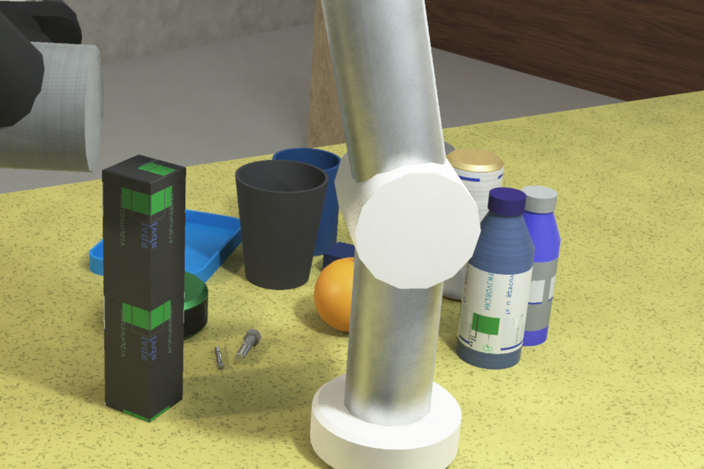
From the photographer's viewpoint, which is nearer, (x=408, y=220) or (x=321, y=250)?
(x=408, y=220)

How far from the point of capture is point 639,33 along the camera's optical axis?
405.6 centimetres

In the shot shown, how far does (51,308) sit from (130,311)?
21.1 centimetres

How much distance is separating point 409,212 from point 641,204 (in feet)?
2.23

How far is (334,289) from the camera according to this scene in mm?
1058

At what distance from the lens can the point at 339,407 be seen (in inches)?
35.65

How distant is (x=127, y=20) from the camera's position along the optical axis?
13.673 feet

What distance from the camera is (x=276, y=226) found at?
1122 millimetres

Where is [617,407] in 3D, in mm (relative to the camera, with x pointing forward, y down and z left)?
(1002, 137, -211)

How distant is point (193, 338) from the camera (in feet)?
3.48

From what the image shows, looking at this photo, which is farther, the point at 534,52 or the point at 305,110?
the point at 534,52

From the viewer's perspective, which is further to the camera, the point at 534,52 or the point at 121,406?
the point at 534,52

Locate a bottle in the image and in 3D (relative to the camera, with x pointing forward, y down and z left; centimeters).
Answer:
(497, 285), at (101.4, 4.1, -11.7)

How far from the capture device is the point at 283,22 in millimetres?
4734

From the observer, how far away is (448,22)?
14.940 ft

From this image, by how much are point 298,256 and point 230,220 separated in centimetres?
14.6

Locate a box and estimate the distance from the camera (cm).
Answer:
(144, 285), 89.2 cm

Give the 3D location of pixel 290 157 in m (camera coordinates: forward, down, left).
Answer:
(1.251, -0.077, 0.062)

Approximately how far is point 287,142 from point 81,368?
2577 millimetres
